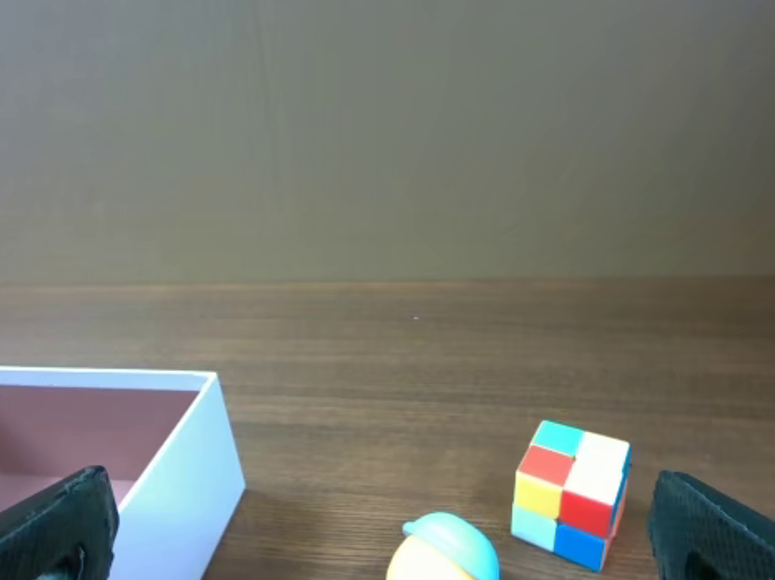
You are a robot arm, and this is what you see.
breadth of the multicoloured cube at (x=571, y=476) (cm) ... 5.2
